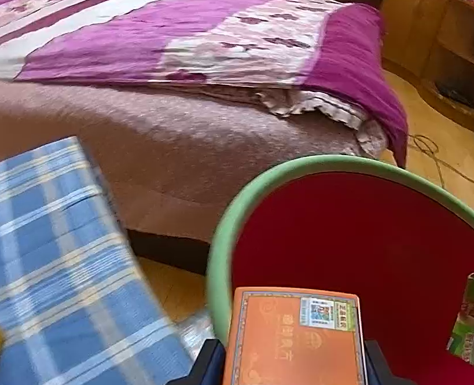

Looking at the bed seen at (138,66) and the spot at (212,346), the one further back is the bed seen at (138,66).
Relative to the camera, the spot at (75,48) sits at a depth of 75.7 cm.
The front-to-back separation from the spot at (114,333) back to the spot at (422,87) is 202.2 cm.
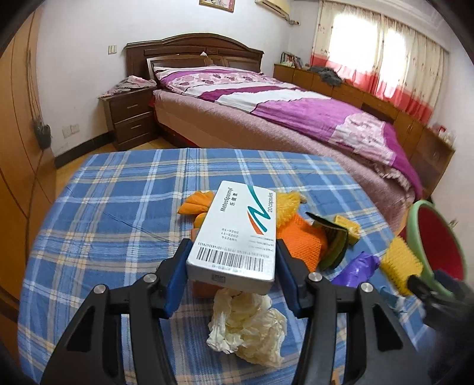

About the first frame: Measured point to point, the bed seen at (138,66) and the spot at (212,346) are 68.7 cm apart.
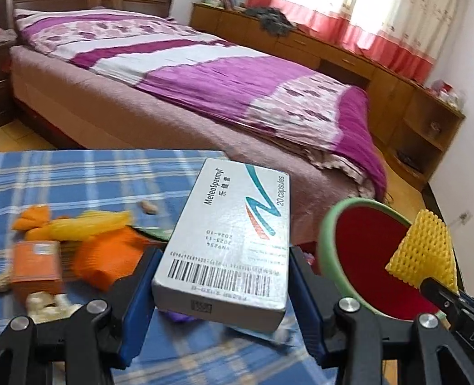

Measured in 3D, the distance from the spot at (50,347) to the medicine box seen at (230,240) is 7.8 cm.
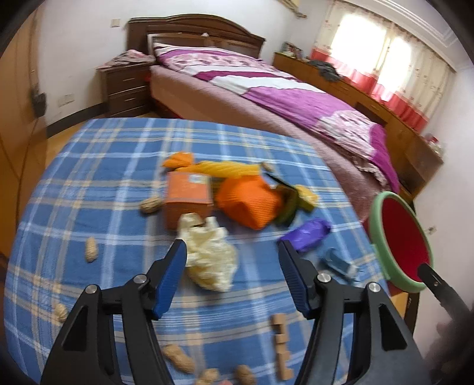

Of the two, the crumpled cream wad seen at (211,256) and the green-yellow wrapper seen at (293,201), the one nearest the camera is the crumpled cream wad.
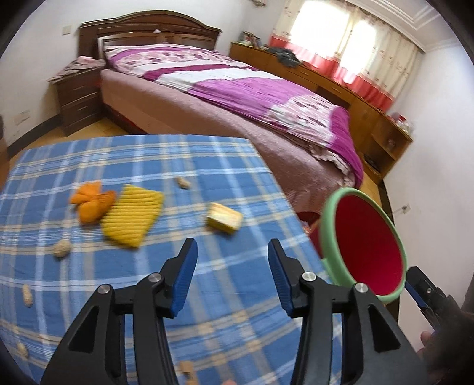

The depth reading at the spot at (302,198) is 68.8 cm.
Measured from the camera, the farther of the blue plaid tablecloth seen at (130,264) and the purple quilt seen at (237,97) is the purple quilt.
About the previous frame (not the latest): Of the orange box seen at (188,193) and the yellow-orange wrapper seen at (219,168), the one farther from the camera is the yellow-orange wrapper.
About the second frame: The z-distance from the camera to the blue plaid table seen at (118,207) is 20.9 cm.
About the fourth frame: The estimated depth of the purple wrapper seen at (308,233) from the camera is 20.6 cm.
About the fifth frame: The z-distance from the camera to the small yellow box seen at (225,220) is 22.2 cm.
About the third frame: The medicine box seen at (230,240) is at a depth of 11.2 cm.
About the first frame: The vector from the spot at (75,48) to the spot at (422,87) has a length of 225.5 cm.
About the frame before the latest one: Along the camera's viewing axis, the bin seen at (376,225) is 25.7 cm out.
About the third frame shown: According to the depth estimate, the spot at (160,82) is 91.7 cm from the camera.
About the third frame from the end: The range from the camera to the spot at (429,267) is 20.2 cm.
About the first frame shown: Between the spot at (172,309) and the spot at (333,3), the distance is 161.2 cm.
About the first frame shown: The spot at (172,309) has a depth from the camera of 80.8 cm.
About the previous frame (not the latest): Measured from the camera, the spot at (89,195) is 18.8 cm away.
